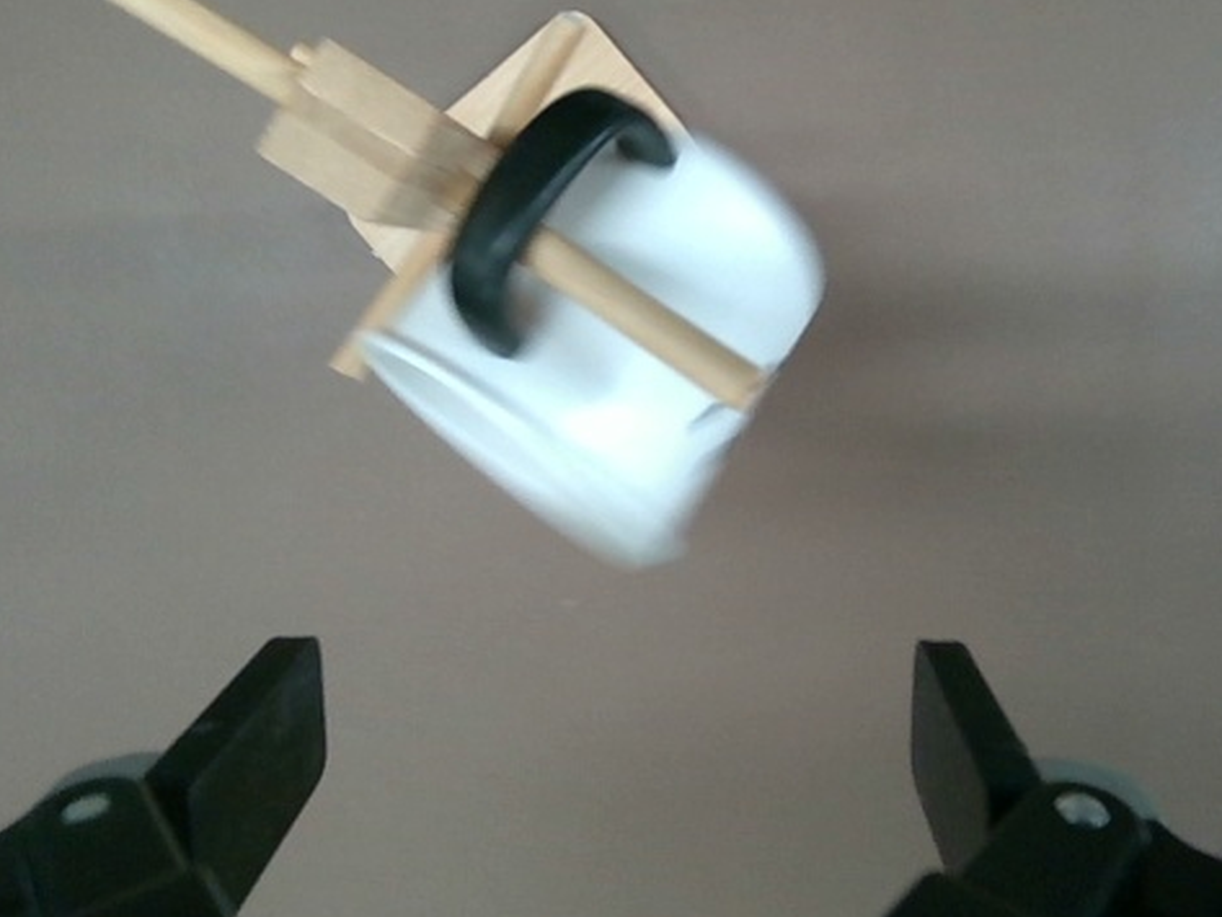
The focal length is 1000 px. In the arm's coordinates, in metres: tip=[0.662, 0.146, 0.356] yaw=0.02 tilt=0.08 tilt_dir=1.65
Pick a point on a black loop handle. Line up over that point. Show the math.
Black loop handle: at (551, 151)
Spot straight below the gripper: (668, 432)
Gap right in the image ≈ -0.013 m
Gap up in the image ≈ 0.095 m
Image right, in the arm's axes = (cos(yaw), sin(yaw)) = (cos(0.02), sin(0.02)) = (1.000, 0.020)
Image up, in the arm's axes = (-sin(yaw), cos(yaw)) = (-0.020, 1.000)
Move = gap right × image right + gap up × image up = -0.013 × (1.000, 0.020) + 0.095 × (-0.020, 1.000) = (-0.015, 0.095) m
Target = tip + move = (0.662, 0.146) + (-0.015, 0.095) = (0.647, 0.241) m
Length of the move = √((-0.015)² + 0.095²) = 0.096 m
Lined up before the move (within 0.02 m)? 0.096 ≥ 0.02, so no
